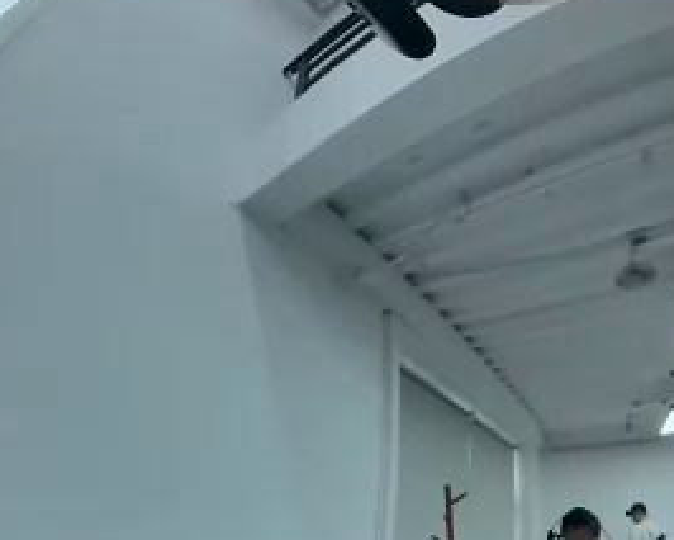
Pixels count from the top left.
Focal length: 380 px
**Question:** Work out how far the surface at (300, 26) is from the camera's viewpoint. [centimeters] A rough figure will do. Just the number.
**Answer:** 302

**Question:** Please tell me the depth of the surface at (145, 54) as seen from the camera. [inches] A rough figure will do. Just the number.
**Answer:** 69

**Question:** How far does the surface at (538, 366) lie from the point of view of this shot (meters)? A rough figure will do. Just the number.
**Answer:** 3.76

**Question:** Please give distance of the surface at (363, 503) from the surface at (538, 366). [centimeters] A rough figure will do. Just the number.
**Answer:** 269

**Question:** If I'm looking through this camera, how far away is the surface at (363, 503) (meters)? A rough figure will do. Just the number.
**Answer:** 1.92

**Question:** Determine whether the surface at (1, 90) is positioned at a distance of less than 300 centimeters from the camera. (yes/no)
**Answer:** Yes

